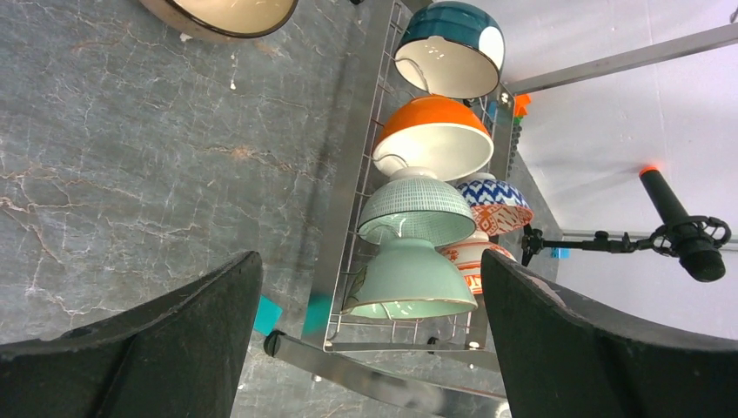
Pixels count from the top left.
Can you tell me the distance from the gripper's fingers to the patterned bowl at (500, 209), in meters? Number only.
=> 0.298
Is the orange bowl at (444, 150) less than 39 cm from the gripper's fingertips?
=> yes
